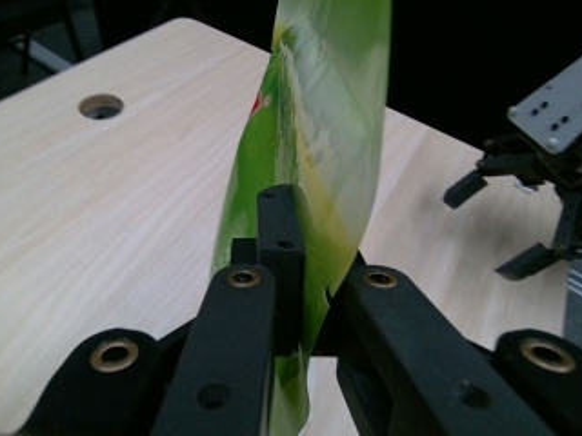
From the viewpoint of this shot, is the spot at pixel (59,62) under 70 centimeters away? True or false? false
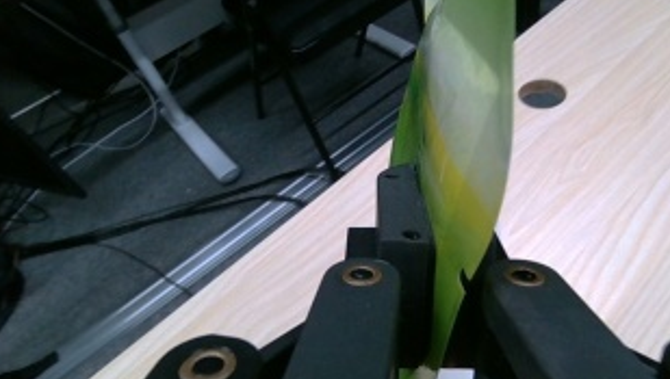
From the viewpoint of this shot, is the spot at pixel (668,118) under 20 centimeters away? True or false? false
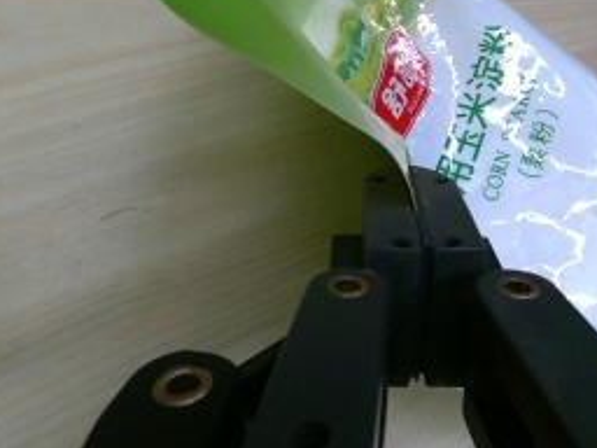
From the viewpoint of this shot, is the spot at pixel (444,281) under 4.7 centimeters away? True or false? false
